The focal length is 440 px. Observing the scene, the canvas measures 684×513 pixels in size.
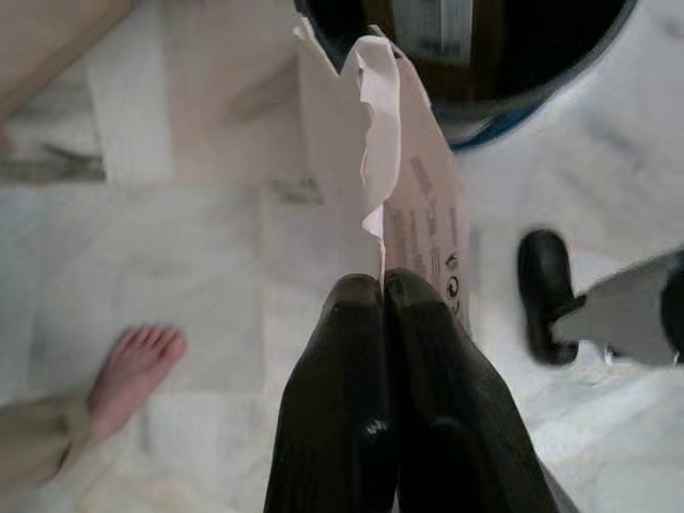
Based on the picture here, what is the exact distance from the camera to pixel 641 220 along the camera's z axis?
0.634 meters

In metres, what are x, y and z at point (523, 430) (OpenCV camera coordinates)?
(0.025, 0.025, 0.062)

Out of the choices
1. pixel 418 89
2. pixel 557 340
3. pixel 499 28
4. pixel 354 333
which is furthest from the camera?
pixel 557 340

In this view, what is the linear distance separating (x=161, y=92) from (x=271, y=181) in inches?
8.57

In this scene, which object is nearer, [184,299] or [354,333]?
[354,333]

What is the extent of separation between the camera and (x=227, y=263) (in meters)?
0.658

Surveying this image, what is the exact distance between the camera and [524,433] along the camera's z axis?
6.1 cm

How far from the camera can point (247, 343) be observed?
25.97 inches

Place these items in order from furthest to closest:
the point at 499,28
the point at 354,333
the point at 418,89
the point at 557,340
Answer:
the point at 557,340 → the point at 499,28 → the point at 418,89 → the point at 354,333

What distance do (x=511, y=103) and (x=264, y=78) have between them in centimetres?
42.0

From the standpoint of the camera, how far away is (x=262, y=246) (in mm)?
655

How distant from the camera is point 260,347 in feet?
2.161

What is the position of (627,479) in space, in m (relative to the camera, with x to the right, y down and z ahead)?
(0.420, 0.335, 0.639)

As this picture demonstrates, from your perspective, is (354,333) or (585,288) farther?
(585,288)

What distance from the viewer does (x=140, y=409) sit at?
2.217ft

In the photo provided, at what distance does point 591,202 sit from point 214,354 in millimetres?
608

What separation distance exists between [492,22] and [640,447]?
2.062 feet

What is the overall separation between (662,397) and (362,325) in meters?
0.758

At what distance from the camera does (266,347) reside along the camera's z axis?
0.658 m

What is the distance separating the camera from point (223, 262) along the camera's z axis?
0.659 m

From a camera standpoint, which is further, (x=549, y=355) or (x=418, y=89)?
(x=549, y=355)

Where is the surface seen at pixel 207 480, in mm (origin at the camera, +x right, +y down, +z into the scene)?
(-214, 353, 672)

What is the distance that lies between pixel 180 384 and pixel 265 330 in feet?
0.525
